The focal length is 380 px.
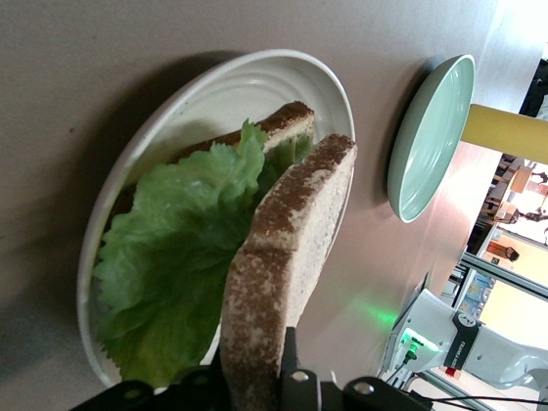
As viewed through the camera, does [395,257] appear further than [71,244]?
Yes

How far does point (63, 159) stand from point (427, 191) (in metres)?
0.465

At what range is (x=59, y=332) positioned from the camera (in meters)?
0.166

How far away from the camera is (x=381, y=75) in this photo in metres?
0.316

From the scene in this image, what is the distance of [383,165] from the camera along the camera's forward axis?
398 millimetres

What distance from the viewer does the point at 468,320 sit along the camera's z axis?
79.7 centimetres

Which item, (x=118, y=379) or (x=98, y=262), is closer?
(x=98, y=262)

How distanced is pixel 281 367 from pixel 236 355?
0.068 ft

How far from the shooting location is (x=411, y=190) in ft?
1.590

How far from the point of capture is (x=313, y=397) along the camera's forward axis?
0.349 ft

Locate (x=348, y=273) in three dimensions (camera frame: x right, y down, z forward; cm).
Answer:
(8.7, 7.9, 44.0)

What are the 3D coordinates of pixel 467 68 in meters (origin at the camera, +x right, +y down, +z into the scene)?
(0.222, -0.157, 0.427)

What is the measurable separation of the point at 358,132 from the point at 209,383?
0.253 meters

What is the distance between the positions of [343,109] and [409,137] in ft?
0.514

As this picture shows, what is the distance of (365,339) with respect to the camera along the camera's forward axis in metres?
0.641

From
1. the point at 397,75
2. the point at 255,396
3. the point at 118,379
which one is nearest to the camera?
the point at 255,396

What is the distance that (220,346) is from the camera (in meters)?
0.114

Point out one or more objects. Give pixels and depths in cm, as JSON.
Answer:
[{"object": "bottom slice", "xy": [287, 121], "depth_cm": 20.8}, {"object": "ruffled lettuce leaf", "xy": [178, 251], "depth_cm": 14.8}, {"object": "top bread slice", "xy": [281, 251], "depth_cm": 11.8}]
